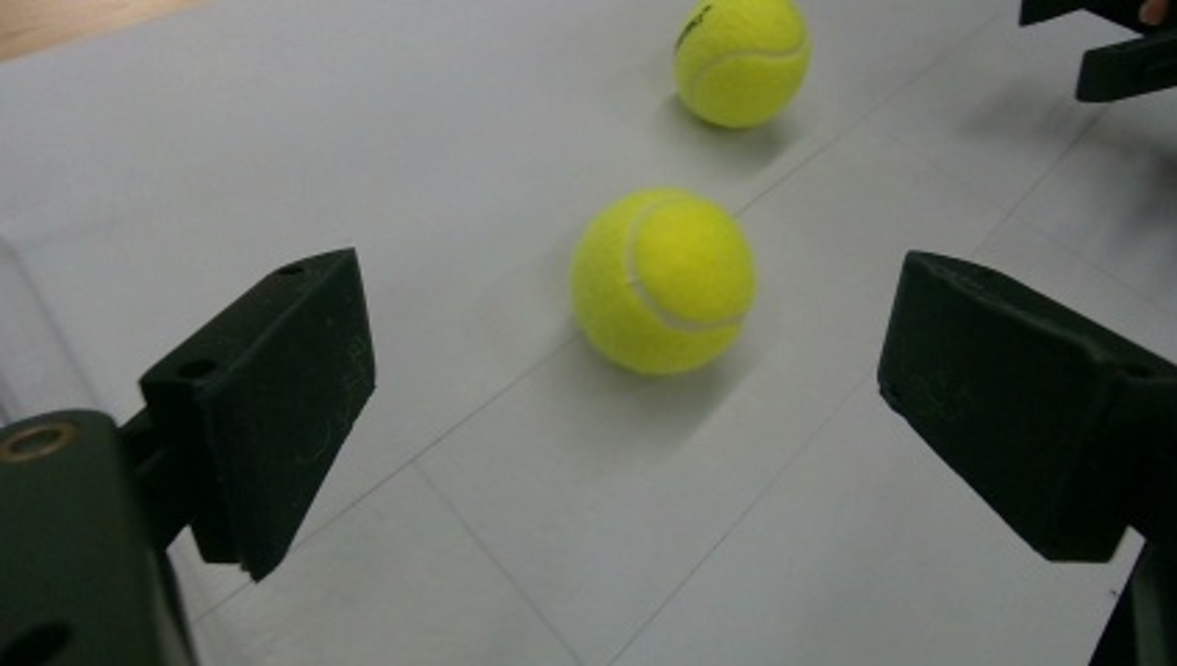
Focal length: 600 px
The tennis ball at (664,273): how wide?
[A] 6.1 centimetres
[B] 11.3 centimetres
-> [A] 6.1 centimetres
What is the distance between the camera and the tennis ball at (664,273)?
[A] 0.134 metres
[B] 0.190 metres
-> [B] 0.190 metres
